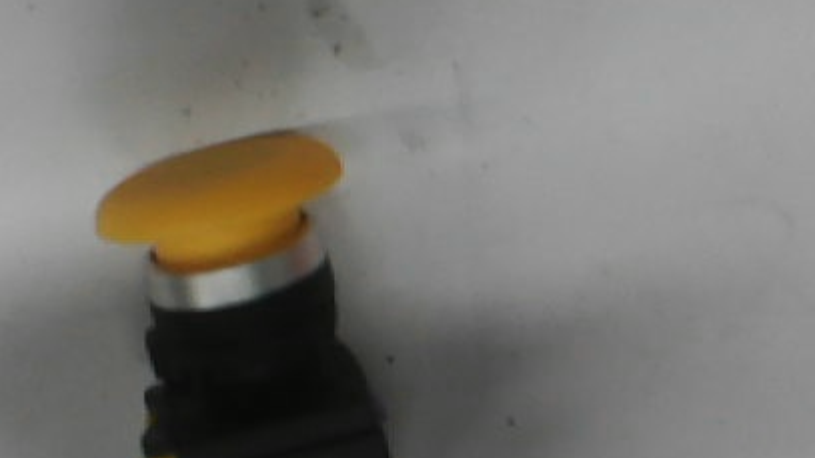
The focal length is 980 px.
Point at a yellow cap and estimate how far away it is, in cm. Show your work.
Pixel: (217, 207)
Endpoints: (101, 235), (338, 176)
Apparent size = √((338 − 101)² + (235 − 176)²) = 244 px
Real size ≈ 3.5 cm
Distance = focal length × real size / apparent size = 980 × 3.5 / 244 = 14.1 cm
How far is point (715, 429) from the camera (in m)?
0.186
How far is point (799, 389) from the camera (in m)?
0.185
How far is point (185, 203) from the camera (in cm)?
13.3
